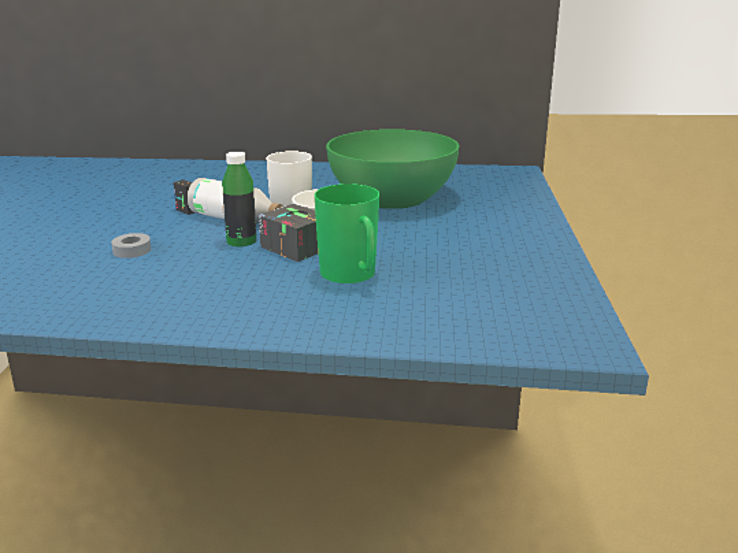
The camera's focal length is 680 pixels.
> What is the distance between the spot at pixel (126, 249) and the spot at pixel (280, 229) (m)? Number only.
0.250
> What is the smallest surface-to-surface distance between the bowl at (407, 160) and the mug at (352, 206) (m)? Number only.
0.180
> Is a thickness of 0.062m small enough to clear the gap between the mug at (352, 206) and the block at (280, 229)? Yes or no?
No
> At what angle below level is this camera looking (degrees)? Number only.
26
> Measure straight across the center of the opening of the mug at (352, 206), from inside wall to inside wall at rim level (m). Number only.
0.091
